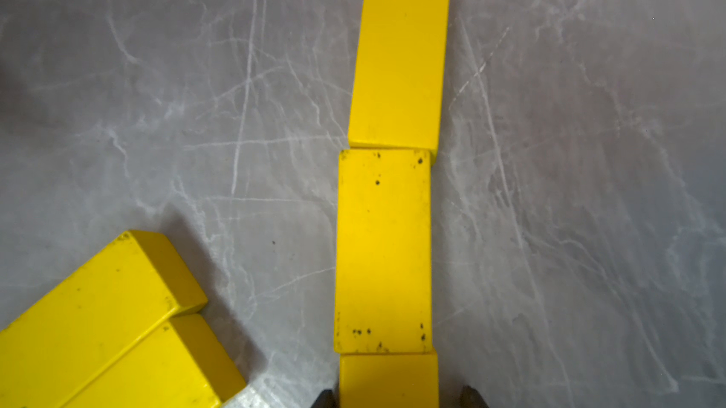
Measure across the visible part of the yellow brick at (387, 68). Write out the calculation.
Real size ≈ 3.1 cm
Edge pixels: (356, 66), (443, 74)
Size in the image = √((443 − 356)² + (74 − 66)²) = 87 px
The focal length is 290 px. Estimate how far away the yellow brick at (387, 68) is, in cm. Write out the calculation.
Distance = focal length × real size / size in the image = 290 × 3.1 / 87 = 10.3 cm
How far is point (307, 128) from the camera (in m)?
0.112
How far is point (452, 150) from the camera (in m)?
0.110
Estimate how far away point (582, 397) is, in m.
0.100
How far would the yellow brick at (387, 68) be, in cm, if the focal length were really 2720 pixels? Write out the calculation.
Distance = focal length × real size / size in the image = 2720 × 3.1 / 87 = 96.9 cm
